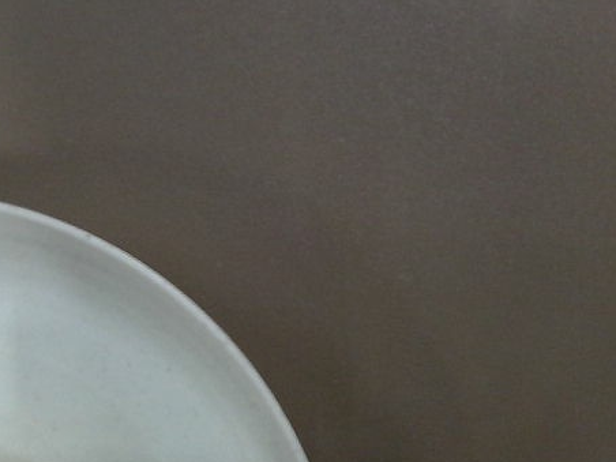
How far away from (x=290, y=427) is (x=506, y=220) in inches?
2.91

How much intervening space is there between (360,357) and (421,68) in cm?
7.4

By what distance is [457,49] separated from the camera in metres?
0.158

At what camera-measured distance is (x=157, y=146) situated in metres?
0.161

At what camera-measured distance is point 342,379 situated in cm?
16.2

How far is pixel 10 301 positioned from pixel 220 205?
59 mm

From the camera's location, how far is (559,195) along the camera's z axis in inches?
6.25

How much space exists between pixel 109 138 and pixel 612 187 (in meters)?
0.126

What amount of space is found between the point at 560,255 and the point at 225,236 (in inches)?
3.29

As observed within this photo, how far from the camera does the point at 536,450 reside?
16.1cm

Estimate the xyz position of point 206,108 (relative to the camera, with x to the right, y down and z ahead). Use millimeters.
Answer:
(-26, -31, 160)

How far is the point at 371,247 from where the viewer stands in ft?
0.527

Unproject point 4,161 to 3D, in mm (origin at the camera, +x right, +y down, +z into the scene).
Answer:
(-80, -18, 162)

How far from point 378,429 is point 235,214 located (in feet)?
0.218

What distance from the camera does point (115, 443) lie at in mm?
161

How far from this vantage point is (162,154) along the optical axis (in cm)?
16.1

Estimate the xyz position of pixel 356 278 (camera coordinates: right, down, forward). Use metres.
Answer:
(0.012, 0.012, 0.161)

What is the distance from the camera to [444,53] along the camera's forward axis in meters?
0.158
